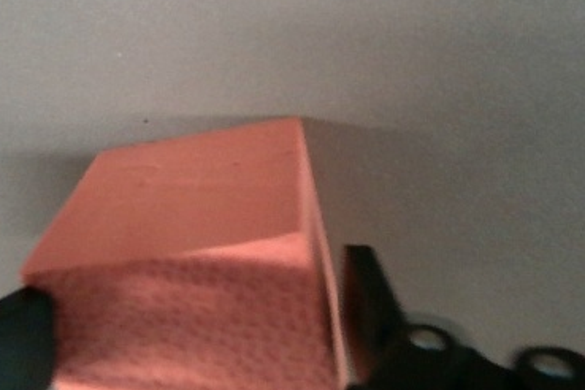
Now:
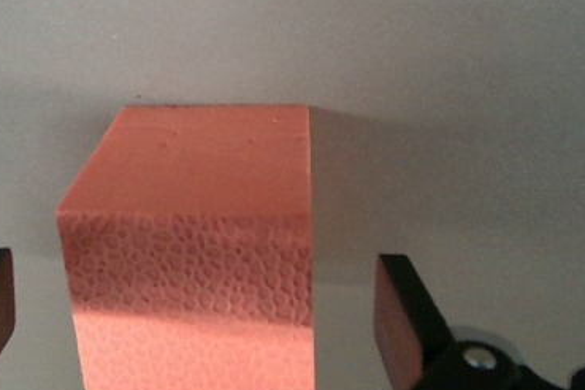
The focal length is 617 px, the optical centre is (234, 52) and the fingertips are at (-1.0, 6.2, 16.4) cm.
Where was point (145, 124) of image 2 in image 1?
[123, 164]
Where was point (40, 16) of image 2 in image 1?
[25, 47]
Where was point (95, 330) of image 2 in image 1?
out of view
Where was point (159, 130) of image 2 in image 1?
[138, 169]
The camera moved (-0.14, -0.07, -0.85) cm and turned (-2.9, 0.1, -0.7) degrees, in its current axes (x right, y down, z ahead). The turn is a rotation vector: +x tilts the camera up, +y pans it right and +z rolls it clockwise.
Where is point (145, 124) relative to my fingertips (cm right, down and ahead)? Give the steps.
In image 1: (123, 164)
Lens distortion: too large to triangulate
Depth ≈ 18.8 cm
Right of the camera = (x − centre x) × depth / focal length = (145 − 234) × 18.8 / 617 = -2.7 cm
Down from the camera = (y − centre y) × depth / focal length = (124 − 52) × 18.8 / 617 = 2.2 cm
Offset = (right, down, depth) − fingertips = (-2.7, 2.2, 18.8) − (-1.0, 6.2, 16.4) = (-1.7, -4.0, 2.4) cm
Between the fingers? no
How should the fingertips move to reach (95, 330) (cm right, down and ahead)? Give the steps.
In image 1: out of view, so can't triangulate
Depth ≈ 15.1 cm
Right of the camera = (x − centre x) × depth / focal length = (95 − 234) × 15.1 / 617 = -3.4 cm
Down from the camera = (y − centre y) × depth / focal length = (330 − 52) × 15.1 / 617 = 6.8 cm
Offset = (right, down, depth) − fingertips = (-3.4, 6.8, 15.1) − (-1.0, 6.2, 16.4) = (-2.4, 0.6, -1.3) cm
Between the fingers? maybe
